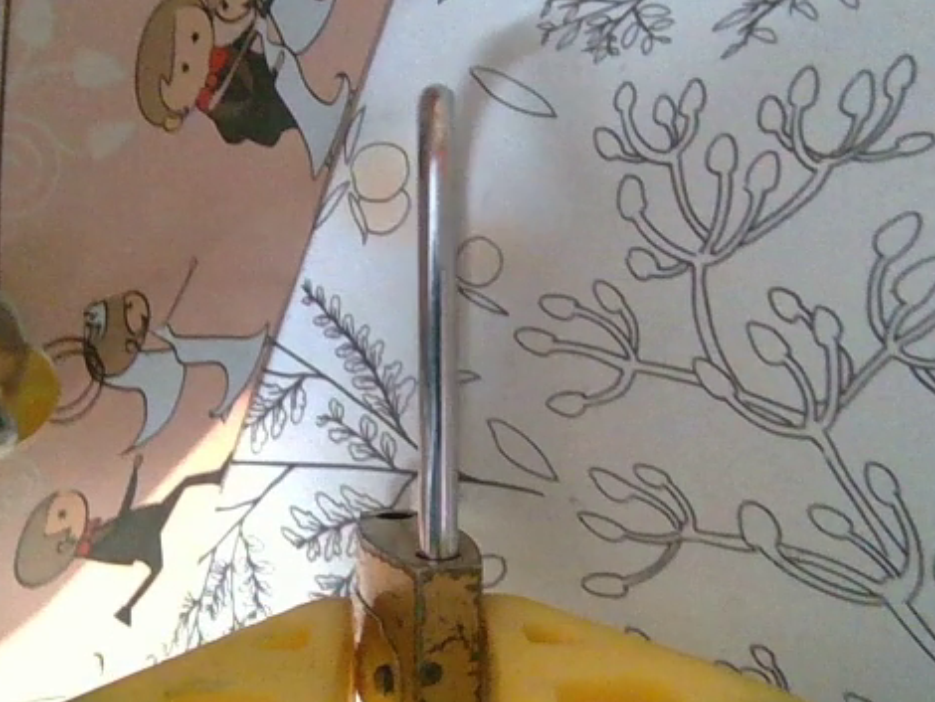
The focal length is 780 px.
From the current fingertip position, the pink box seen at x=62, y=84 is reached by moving 3 centimetres left, 6 centimetres up and 1 centimetre forward.
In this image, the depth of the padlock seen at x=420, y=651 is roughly 8 centimetres.
